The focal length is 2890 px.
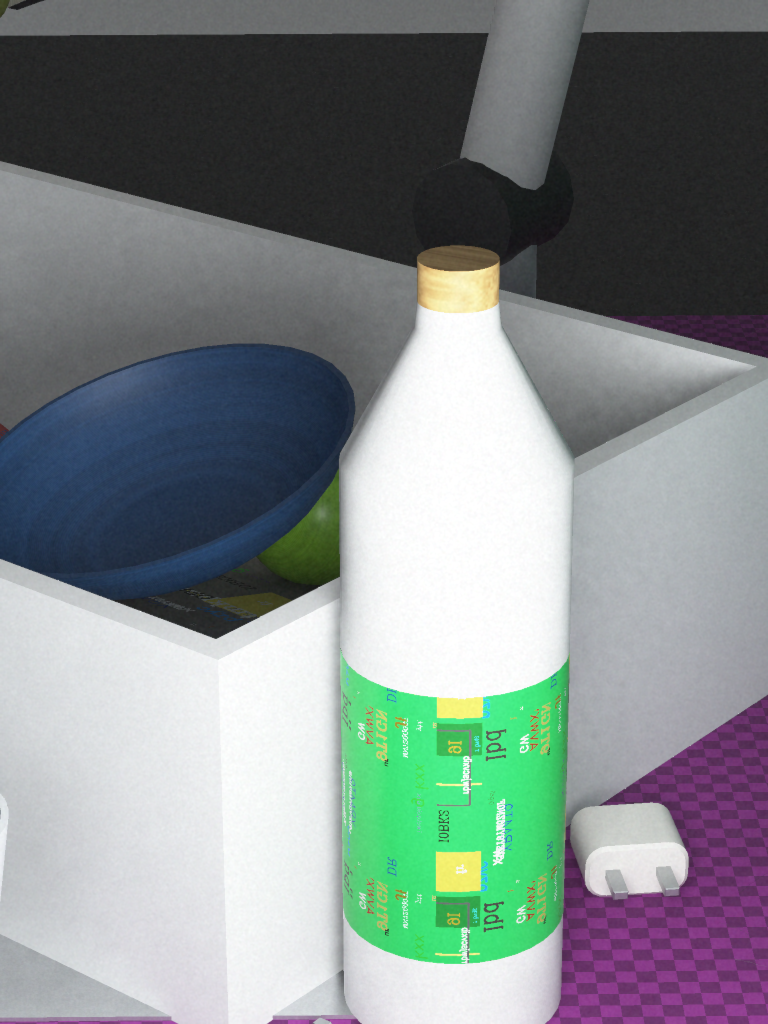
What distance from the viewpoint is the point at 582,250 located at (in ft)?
14.708

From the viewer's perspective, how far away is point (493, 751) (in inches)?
42.49

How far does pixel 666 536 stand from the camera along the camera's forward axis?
1300 mm

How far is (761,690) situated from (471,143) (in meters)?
0.427

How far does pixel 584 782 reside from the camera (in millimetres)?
1298

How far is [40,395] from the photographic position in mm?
1685

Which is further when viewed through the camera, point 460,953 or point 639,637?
point 639,637

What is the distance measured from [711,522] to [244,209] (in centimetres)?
341.1

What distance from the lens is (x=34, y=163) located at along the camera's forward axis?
16.156 feet

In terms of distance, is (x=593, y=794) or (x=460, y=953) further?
(x=593, y=794)

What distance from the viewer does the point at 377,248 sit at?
4.495 m

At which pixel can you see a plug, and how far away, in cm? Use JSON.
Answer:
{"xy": [629, 850], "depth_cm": 123.0}

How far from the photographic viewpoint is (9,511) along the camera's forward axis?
1.314m

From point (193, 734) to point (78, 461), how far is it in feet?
0.941

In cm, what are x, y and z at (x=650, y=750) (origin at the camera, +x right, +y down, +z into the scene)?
(12.3, 11.0, 133.7)

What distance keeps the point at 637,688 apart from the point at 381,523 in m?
0.297

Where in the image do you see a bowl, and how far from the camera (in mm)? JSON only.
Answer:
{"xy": [172, 467], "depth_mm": 1345}

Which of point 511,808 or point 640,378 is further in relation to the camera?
point 640,378

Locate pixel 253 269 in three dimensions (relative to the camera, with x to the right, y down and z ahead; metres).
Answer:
(-0.070, -0.129, 1.541)
